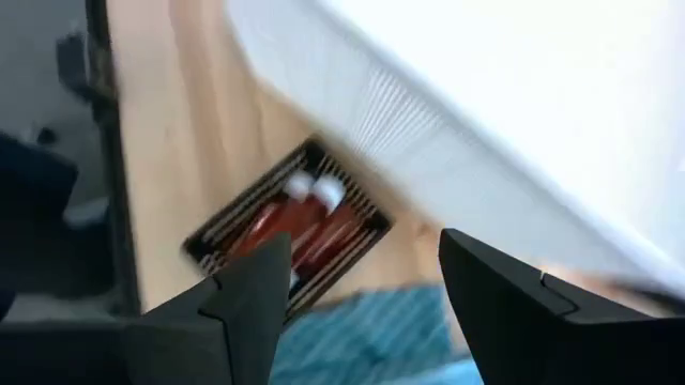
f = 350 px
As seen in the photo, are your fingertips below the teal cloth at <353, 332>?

No

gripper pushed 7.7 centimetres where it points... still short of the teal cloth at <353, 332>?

Yes

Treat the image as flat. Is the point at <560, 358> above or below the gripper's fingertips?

Below

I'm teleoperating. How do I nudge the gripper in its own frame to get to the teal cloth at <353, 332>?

0.3 centimetres right / 19.3 centimetres down / 17.7 centimetres forward

